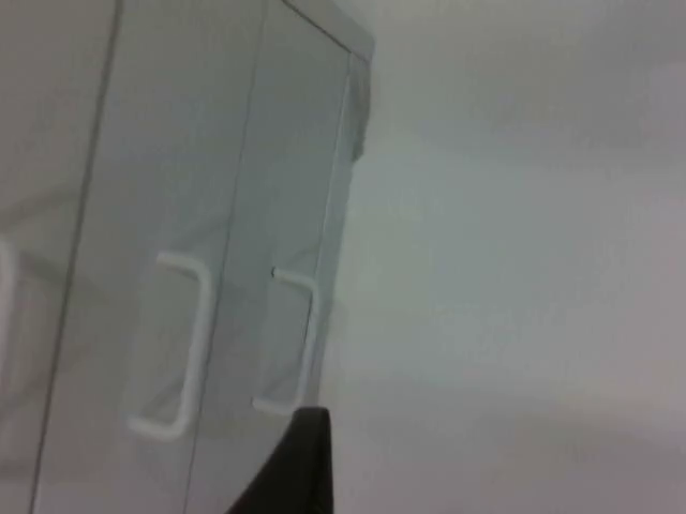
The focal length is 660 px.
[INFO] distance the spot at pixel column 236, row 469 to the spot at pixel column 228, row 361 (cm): 6
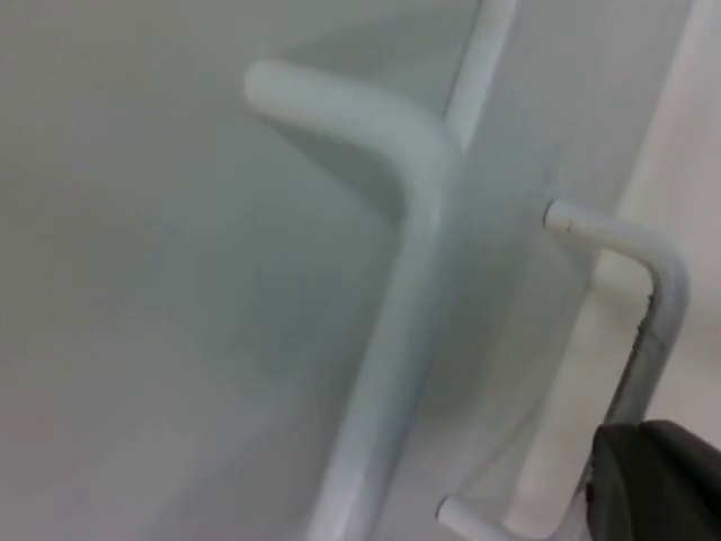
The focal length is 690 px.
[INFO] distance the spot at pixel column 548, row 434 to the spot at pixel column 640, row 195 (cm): 7
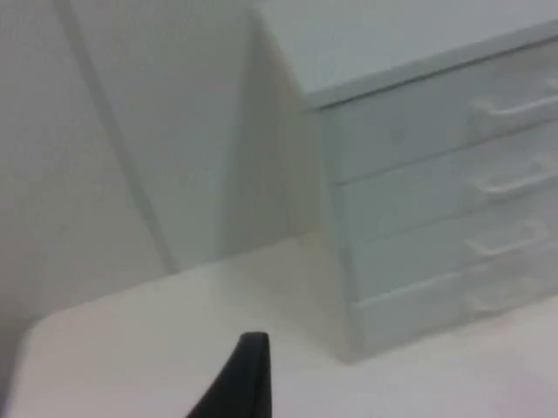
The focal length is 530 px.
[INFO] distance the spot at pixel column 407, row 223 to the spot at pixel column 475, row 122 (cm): 11
